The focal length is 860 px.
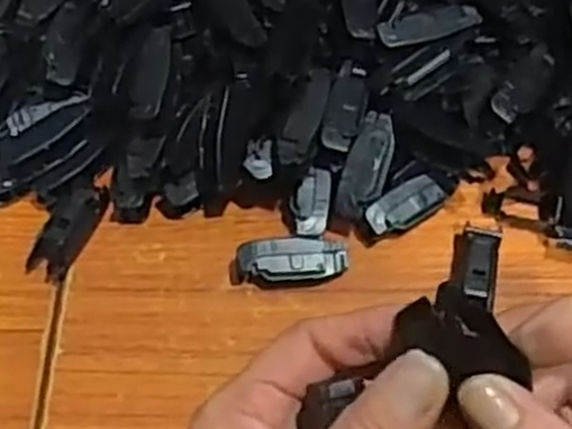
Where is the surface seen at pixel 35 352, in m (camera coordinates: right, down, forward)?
(-0.108, 0.060, 0.370)

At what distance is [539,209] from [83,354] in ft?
0.705

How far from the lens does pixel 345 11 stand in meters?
0.392

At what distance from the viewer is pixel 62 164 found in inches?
15.54

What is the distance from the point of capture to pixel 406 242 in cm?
39.6

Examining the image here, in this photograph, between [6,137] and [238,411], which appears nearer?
[238,411]

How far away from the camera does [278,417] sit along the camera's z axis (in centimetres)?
28.4

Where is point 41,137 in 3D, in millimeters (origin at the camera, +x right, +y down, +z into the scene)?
(-115, -36, 398)

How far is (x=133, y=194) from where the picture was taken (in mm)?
392

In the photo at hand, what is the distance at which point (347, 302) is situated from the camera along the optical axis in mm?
376

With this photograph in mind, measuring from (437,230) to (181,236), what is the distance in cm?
11.8

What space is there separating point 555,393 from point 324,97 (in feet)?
0.514

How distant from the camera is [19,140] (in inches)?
15.52

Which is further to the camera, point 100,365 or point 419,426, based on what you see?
point 100,365

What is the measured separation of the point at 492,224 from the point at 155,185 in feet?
0.507

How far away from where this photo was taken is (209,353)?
1.212ft

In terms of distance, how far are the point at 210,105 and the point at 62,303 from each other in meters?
0.111

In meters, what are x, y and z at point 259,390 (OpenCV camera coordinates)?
(-0.009, 0.058, 0.285)

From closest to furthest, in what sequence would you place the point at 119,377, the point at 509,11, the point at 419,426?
the point at 419,426 → the point at 119,377 → the point at 509,11

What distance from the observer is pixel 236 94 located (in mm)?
380

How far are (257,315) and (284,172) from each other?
64 mm

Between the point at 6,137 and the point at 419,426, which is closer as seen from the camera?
the point at 419,426

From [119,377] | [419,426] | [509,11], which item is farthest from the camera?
[509,11]
